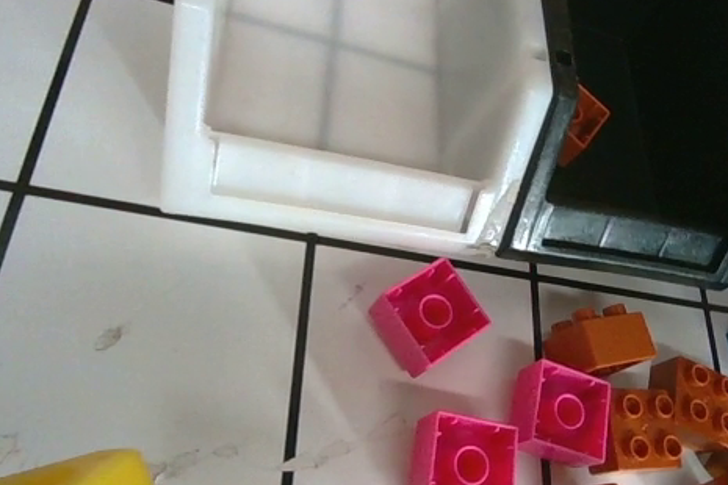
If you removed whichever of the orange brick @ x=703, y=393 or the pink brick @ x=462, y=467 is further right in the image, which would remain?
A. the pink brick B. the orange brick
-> A. the pink brick
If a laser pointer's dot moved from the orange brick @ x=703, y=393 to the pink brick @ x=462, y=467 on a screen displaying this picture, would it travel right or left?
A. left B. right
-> A. left
